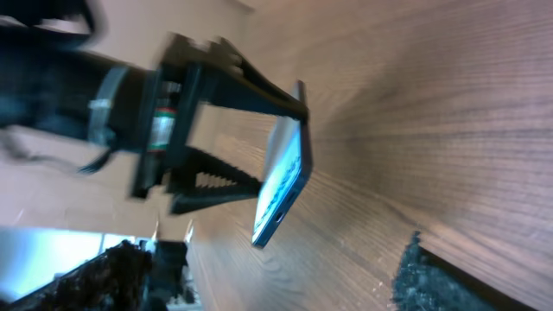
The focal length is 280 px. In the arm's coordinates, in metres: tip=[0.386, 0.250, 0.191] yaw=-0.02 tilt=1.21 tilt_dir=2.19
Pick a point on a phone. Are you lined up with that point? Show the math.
Phone: pixel (289, 158)
Spot straight below the gripper: (519, 271)
Offset right in the picture ~ -0.060 m
Offset up in the picture ~ 0.070 m
Picture right, in the arm's axes = (cos(yaw), sin(yaw)) = (cos(-0.02), sin(-0.02)) = (1.000, -0.020)
Picture up, in the arm's axes = (-sin(yaw), cos(yaw)) = (0.020, 1.000)
Move = offset right * picture right + offset up * picture up = -0.060 * (1.000, -0.020) + 0.070 * (0.020, 1.000) = (-0.059, 0.071) m
Goal = tip + move = (0.386, 0.250) + (-0.059, 0.071) = (0.327, 0.321) m
Length of the move = sqrt((-0.059)**2 + 0.071**2) = 0.092 m
Lined up (within 0.02 m)? 0.092 >= 0.02, so no
